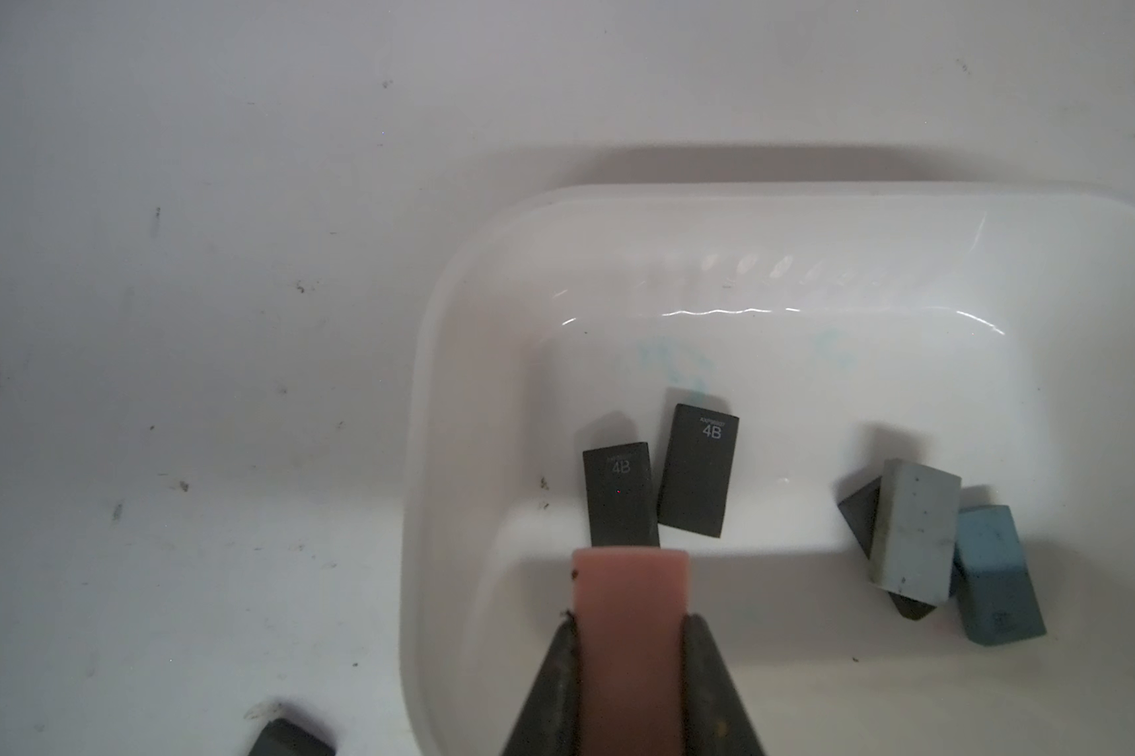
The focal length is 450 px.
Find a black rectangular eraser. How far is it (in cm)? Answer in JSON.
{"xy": [619, 466], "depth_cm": 16.9}
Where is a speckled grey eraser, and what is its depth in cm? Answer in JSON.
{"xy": [914, 535], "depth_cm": 15.9}
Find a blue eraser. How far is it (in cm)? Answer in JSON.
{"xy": [997, 603], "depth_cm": 16.5}
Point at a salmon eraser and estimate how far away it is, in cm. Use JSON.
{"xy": [627, 582], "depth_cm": 9.2}
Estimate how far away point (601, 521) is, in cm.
16.7
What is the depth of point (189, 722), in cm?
16.1
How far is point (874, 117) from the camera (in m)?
0.220
